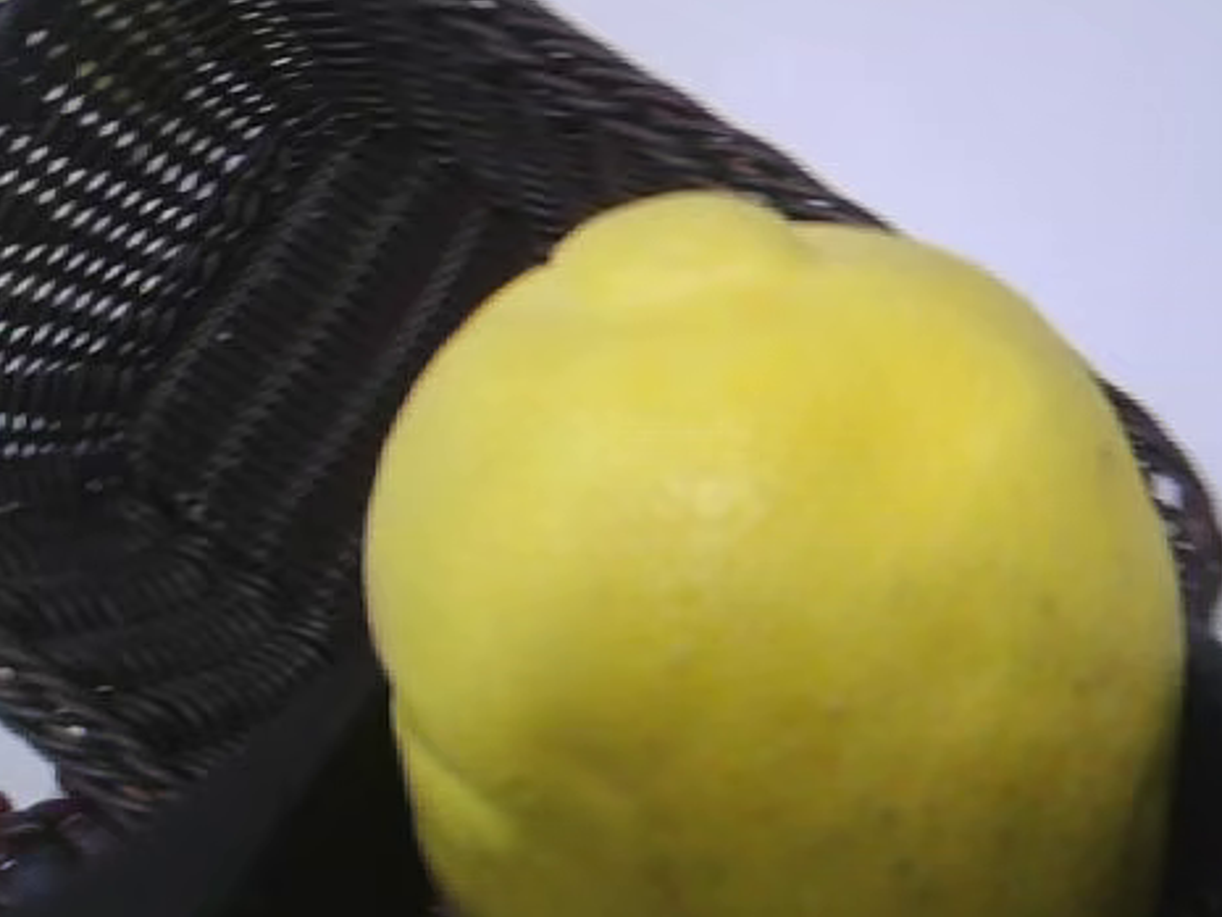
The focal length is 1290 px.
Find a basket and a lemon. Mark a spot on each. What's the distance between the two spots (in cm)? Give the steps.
Basket: at (195, 282), depth ≈ 37.4 cm
Lemon: at (773, 679), depth ≈ 8.2 cm
Offset across the image ≈ 18.6 cm
Depth offset = 37.4 − 8.2 = 29.2 cm
Straight-line distance = √(offset across the image² + depth offset²) = √(18.6² + 29.2²) = 34.6 cm
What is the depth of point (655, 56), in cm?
36.5
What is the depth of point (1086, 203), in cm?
34.5
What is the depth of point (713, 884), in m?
0.087
